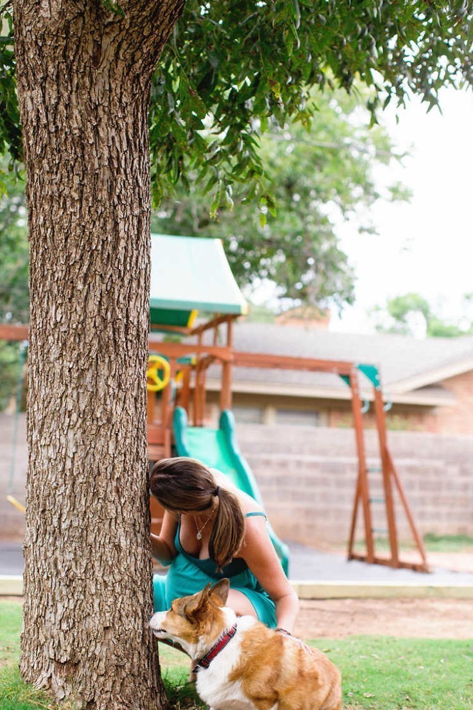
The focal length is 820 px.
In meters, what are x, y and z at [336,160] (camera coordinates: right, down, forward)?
(2.03, -3.94, 16.79)

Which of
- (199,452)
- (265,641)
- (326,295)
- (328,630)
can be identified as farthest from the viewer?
(326,295)

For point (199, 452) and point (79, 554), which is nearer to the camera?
point (79, 554)

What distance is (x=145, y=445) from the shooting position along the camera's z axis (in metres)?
3.98

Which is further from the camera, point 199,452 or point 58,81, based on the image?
point 199,452

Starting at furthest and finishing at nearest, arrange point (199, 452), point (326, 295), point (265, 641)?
point (326, 295) → point (199, 452) → point (265, 641)

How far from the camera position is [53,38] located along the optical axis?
3.75 metres

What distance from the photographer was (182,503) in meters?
3.86

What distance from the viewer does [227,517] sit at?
3915 mm

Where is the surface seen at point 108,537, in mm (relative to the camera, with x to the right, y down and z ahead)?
(-588, 836, 3749)

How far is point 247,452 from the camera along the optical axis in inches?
580

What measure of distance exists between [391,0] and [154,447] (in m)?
6.77

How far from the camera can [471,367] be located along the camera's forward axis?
2046 cm

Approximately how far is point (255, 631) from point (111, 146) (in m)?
2.33

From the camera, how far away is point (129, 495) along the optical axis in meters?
3.85

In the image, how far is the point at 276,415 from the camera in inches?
779

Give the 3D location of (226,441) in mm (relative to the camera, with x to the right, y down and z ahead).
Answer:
(-120, 1076, 10263)

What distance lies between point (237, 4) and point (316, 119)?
1178cm

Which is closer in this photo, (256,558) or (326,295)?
(256,558)

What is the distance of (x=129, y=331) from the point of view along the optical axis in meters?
3.91

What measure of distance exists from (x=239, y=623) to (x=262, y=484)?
1109 cm

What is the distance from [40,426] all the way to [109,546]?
2.10 feet

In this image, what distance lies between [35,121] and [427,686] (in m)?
3.78
